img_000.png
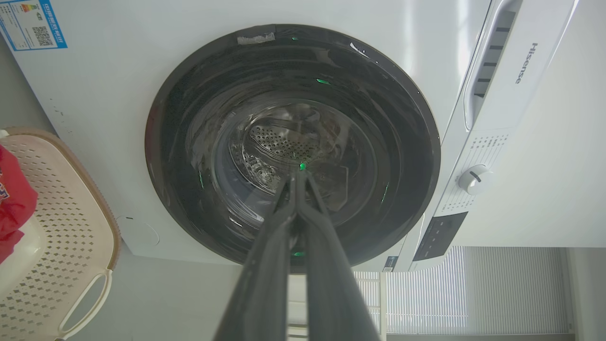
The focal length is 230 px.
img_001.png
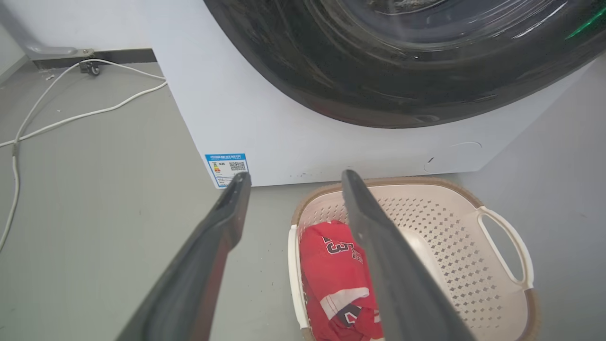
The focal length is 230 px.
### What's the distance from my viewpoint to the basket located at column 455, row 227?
39.2 centimeters

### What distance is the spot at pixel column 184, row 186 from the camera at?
52.8 centimeters

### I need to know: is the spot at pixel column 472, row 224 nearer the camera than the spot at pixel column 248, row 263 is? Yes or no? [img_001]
yes

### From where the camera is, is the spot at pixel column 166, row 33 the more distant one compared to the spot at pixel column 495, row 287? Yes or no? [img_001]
no

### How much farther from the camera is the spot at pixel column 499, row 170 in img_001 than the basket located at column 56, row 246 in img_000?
15.9 centimeters

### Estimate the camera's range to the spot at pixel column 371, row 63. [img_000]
30.1 centimeters

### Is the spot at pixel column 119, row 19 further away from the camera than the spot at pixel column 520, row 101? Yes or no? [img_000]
no

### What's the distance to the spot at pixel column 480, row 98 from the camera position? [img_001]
30.3 centimeters

